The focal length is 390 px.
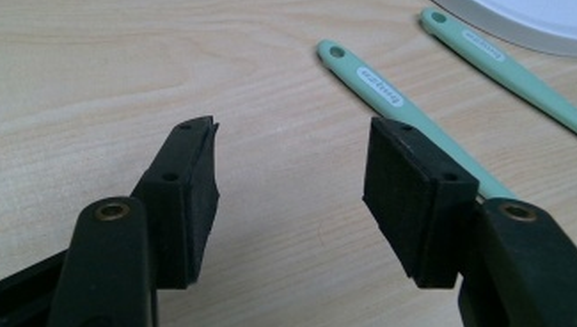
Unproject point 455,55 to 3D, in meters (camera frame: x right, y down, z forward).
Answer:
(0.086, -0.055, 0.201)

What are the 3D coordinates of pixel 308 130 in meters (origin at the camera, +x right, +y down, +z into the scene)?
(0.008, -0.013, 0.158)

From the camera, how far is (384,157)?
9.9 centimetres

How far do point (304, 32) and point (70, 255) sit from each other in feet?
0.49

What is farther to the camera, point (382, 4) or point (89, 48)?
point (382, 4)

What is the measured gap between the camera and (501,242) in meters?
0.07

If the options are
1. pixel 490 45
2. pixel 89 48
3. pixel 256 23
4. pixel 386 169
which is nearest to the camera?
pixel 386 169

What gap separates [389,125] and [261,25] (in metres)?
0.10

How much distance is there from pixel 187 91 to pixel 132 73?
23 mm

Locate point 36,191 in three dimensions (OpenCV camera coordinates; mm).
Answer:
(-82, 9, 121)

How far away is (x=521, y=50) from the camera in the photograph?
8.54 inches

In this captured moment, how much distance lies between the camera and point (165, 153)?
85mm

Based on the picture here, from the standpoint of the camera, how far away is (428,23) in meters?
0.20

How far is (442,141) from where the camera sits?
0.544 ft

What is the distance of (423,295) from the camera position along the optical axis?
14.0 centimetres

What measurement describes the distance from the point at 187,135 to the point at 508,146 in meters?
0.15

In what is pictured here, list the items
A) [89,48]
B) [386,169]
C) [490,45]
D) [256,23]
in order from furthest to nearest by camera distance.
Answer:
1. [490,45]
2. [256,23]
3. [89,48]
4. [386,169]

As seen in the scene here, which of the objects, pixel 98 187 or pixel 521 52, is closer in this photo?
pixel 98 187

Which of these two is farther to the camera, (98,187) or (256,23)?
(256,23)

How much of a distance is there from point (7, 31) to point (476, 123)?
205mm

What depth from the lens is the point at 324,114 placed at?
16.3 cm

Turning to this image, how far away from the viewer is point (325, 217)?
0.14 meters

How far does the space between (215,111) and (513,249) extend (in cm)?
11.3
